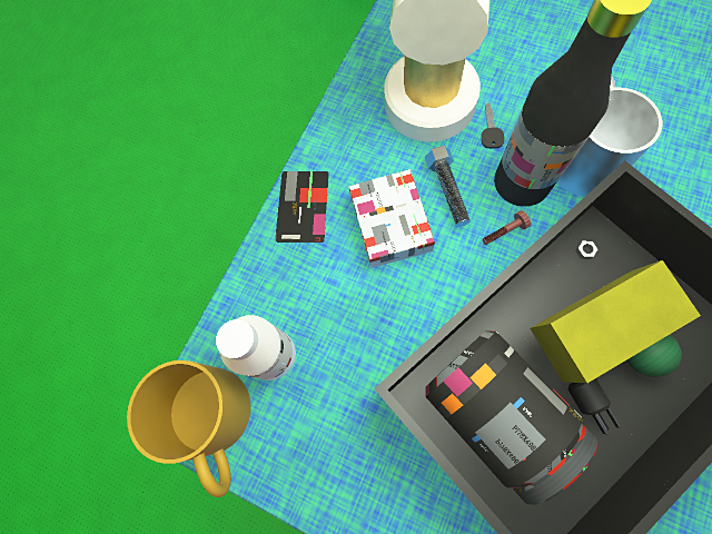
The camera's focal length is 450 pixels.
(1) How long would a straight line from the box at (392, 218) to the bottle at (255, 348) be?
(A) 41 centimetres (B) 19 centimetres
Solution: B
(2) Quick sanity check: the bottle at (255, 348) more than 15 centimetres out from the camera?
(A) Yes (B) No
Solution: A
(3) Tell me the distance from the viewpoint to pixel (441, 357).
(A) 44 centimetres (B) 83 centimetres
Solution: A
(4) Is it the case that the box at (392, 218) is closer to the camera than pixel (28, 10)?
(A) Yes (B) No
Solution: A
(5) Is the bolt at (518, 221) nearer than 20 centimetres to the camera or not?
(A) Yes (B) No
Solution: B
